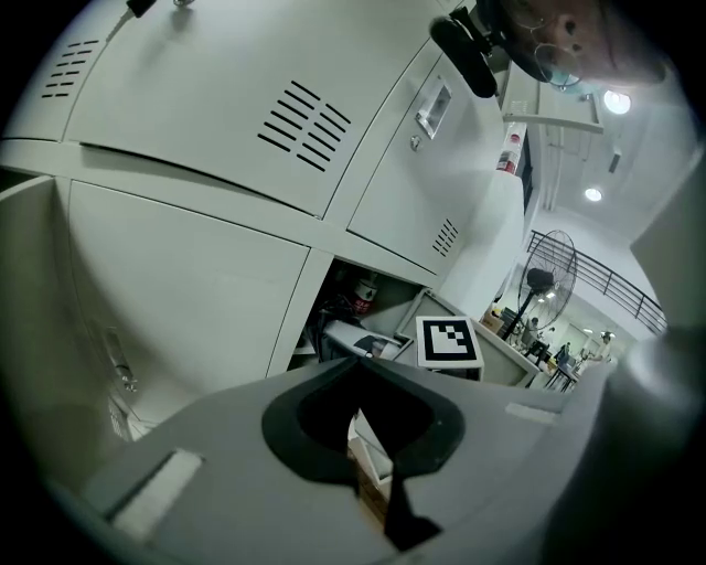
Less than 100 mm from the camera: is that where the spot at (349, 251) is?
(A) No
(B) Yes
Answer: A
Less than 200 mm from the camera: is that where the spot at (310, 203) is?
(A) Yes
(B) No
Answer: A
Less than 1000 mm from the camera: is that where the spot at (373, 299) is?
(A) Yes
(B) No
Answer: A
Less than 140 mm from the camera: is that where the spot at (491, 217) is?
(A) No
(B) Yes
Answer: A
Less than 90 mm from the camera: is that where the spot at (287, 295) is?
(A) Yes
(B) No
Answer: B
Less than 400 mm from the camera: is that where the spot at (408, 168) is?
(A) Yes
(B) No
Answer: A
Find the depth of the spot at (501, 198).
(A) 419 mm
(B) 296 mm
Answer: B
